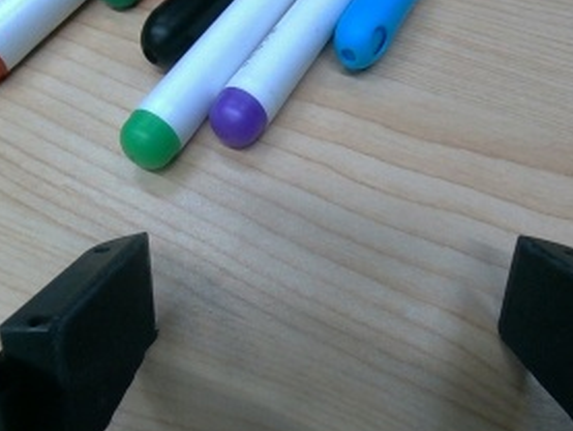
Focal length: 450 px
The purple cap seen at (238, 119) is approximately 1.4 cm in width.
The estimated distance from the light-blue marker seen at (379, 17) to the purple cap seen at (238, 119) is 5.3 cm.
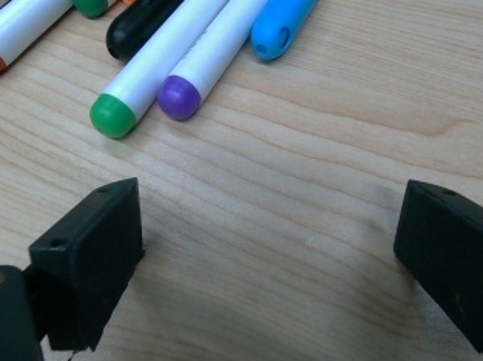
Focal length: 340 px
The green-capped marker seen at (114, 119) is approximately 1.4 cm in width.
The estimated distance from the green-capped marker seen at (114, 119) to the light-blue marker seen at (283, 17) is 7.5 cm.
